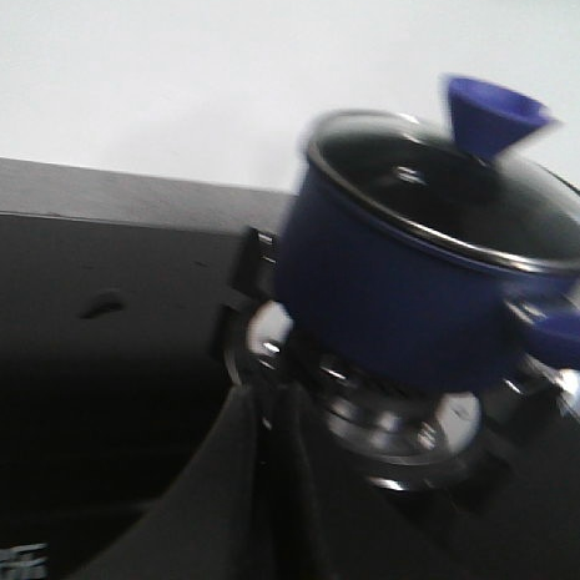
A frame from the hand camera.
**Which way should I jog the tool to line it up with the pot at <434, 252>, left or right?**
right

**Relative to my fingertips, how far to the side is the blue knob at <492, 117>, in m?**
0.108 meters to the right, more or less.

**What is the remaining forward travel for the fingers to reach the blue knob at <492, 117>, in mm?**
Around 197 millimeters forward.

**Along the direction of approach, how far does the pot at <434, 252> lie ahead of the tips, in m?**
Estimated 0.143 meters.

